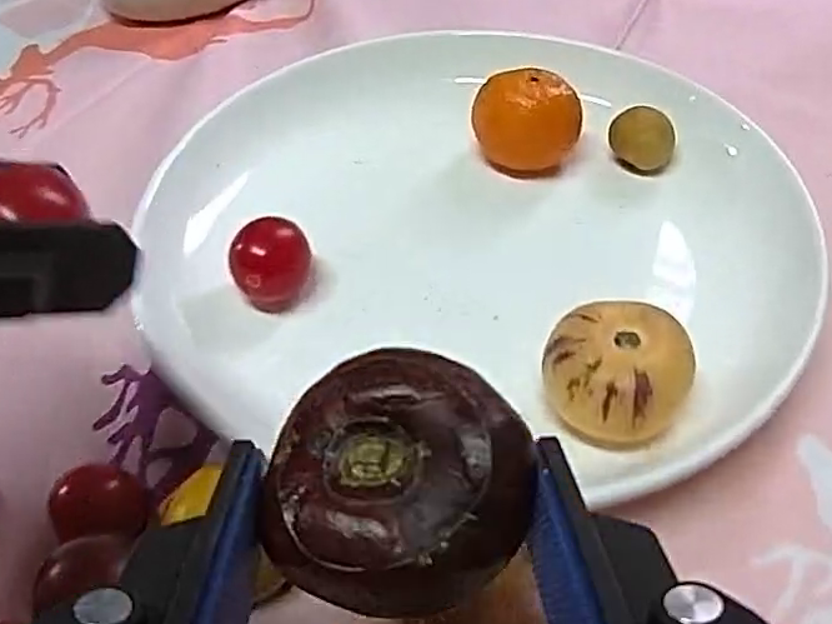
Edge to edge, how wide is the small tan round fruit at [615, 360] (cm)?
5 cm.
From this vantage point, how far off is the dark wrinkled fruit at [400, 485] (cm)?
11 cm.
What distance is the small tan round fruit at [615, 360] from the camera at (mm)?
210 mm.
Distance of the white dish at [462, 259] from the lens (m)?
0.29 m.
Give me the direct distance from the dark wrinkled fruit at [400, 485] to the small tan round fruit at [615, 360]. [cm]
12 cm.
